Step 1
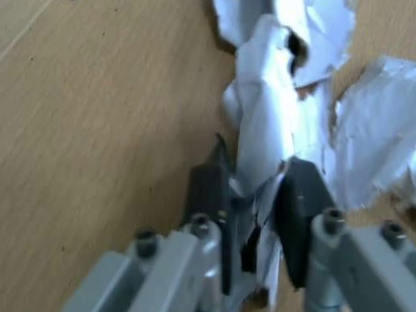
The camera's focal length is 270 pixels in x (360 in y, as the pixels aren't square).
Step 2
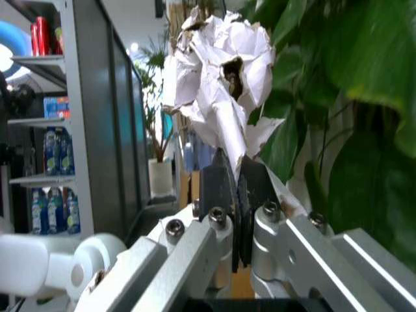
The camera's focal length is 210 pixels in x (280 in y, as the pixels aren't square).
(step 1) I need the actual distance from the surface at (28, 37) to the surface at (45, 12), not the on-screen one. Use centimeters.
~1.6 cm

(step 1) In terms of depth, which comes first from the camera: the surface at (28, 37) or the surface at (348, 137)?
The surface at (348, 137) is closer.

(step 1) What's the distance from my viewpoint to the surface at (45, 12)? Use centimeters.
It's about 17.6 cm away.

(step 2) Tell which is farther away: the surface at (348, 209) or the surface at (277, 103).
The surface at (277, 103) is the farther one.

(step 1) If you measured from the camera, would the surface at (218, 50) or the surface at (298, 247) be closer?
The surface at (298, 247), it seems.

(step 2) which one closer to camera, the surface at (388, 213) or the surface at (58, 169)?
The surface at (388, 213).

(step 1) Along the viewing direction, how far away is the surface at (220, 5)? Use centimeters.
I'd estimate 15.8 cm.

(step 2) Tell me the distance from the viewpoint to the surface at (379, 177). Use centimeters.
I'd say 35.3 cm.

